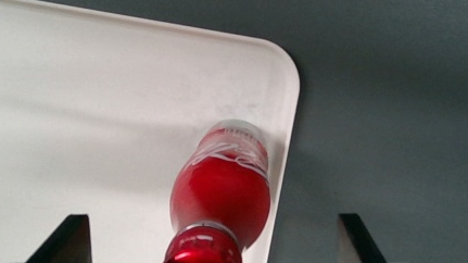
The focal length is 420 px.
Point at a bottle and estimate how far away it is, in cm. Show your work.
Location: (219, 198)
Edge pixels: (170, 201), (258, 237)
Size in the image = sqrt((258 - 170)**2 + (237 - 201)**2) = 95 px
Physical size ~ 4.5 cm
Depth = focal length * physical size / size in the image = 420 * 4.5 / 95 = 19.9 cm
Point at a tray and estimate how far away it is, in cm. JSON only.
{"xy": [33, 113], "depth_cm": 32.6}
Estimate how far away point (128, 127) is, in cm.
32.4
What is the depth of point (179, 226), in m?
0.184
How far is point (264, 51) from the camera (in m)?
0.315
